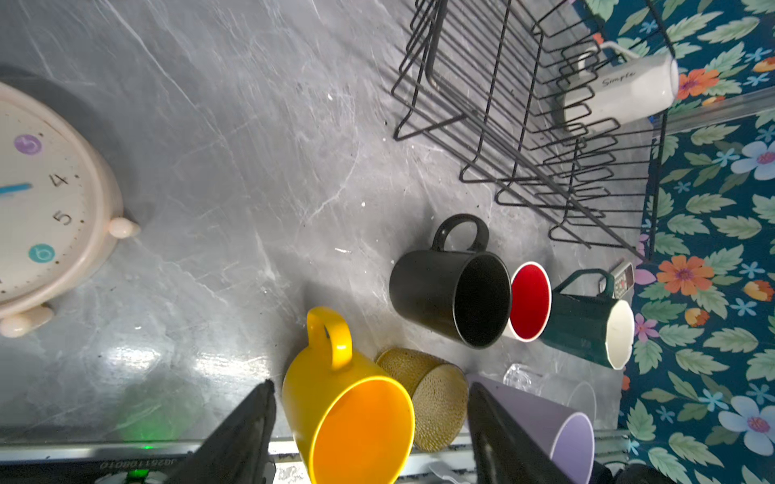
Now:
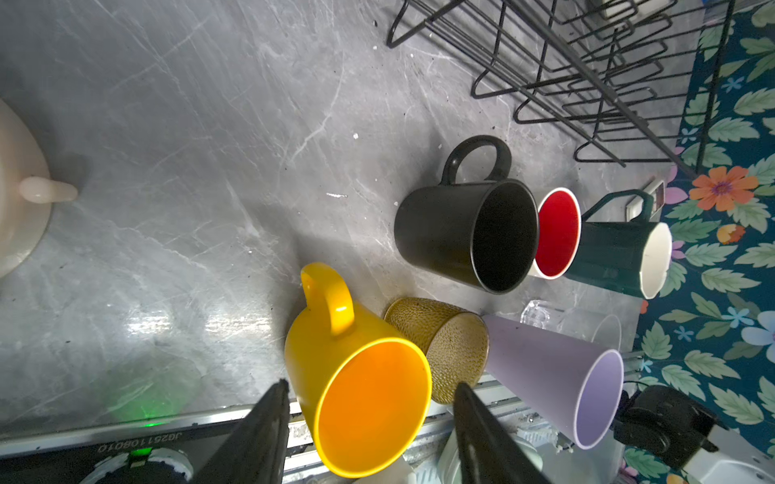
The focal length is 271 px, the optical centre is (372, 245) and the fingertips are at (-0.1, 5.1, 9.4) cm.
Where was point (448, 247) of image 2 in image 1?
[434, 304]
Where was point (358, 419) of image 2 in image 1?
[345, 458]
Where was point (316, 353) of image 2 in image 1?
[316, 386]
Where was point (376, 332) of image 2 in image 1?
[369, 371]
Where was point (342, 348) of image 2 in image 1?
[339, 382]
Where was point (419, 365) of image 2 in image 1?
[405, 406]
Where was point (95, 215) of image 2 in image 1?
[148, 250]
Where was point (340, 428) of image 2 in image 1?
[331, 464]
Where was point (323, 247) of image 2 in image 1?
[326, 294]
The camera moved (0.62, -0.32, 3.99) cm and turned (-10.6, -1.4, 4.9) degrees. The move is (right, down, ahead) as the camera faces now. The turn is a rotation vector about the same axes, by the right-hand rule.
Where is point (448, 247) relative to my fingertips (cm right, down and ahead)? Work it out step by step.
Same point in image 1: (434, 304)
Lens distortion: small
With the camera's turn undone = (434, 304) rotated by (10.6, 1.4, -4.9) degrees = (442, 248)
Disparity in x = 442 - 448 = -6 px, too small to triangulate
Depth ≈ 20.6 cm
Right of the camera = (x - centre x) · depth / focal length = (448 - 372) · 20.6 / 271 = 5.8 cm
Down from the camera = (y - centre y) · depth / focal length = (247 - 245) · 20.6 / 271 = 0.2 cm
From the fingertips = (right, down, depth) - fingertips = (5.8, 0.2, 20.6) - (-0.1, 5.1, 9.4) = (5.9, -4.9, 11.2) cm
Would closing now pinch that exact spot? no
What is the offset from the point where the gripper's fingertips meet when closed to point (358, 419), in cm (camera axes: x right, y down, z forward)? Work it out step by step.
Same point in image 1: (345, 458)
Lens distortion: small
With the camera's turn undone = (345, 458) rotated by (10.6, 1.4, -4.9) degrees = (369, 387)
Disparity in y = 387 - 419 = -32 px
Pixels from centre = 387 - 245 = 142 px
Depth = (focal length · move down - pixels from centre · move ahead) / disparity = (271 · (-0.32) - 142 · 3.99) / (-32) = (-86.72 - 566.58) / (-32) = -653.3 / (-32) = 20.4 cm
Right of the camera ≈ -1.0 cm
Down from the camera ≈ 12.3 cm
From the fingertips = (right, down, depth) - fingertips = (-1.0, 12.3, 20.4) - (-0.1, 5.1, 9.4) = (-0.9, 7.2, 11.0) cm
Would closing now pinch that exact spot? no
